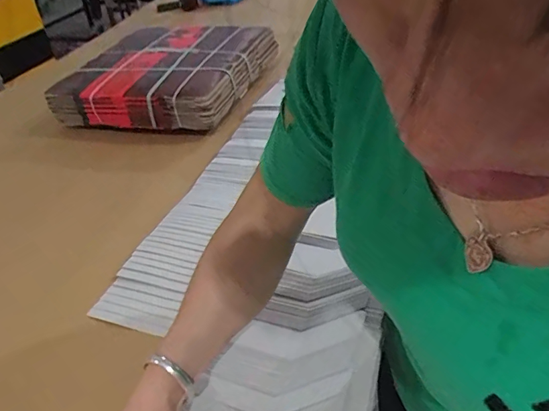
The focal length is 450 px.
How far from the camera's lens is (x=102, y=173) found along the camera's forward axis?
34.50 inches

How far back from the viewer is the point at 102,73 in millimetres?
1080

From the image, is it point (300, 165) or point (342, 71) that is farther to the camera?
point (300, 165)

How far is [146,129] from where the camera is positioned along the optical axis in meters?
1.030

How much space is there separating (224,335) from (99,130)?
32.76 inches

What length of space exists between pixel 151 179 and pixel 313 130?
0.663 meters

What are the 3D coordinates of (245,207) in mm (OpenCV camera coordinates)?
(-28, 2, 431)

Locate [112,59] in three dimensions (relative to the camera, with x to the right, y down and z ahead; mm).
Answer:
(-424, -383, 1157)

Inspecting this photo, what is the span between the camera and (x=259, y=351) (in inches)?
19.02

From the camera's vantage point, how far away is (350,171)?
300 mm

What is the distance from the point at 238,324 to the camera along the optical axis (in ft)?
1.375

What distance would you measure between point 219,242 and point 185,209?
369mm

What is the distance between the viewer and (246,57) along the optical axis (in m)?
1.141

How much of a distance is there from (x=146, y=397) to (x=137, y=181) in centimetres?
60.8

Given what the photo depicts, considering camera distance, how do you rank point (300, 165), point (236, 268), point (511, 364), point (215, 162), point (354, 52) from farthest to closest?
point (215, 162)
point (236, 268)
point (300, 165)
point (354, 52)
point (511, 364)

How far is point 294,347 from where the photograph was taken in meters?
0.490

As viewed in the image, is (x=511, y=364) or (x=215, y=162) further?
(x=215, y=162)

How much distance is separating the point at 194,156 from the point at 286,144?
663mm

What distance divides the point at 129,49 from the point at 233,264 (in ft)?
3.156

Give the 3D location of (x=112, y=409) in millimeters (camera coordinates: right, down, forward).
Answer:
(-240, 303, 654)

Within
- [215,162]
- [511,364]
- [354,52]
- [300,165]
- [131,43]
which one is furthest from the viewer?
[131,43]

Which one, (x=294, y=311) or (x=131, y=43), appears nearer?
(x=294, y=311)

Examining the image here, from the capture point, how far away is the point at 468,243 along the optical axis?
240 mm
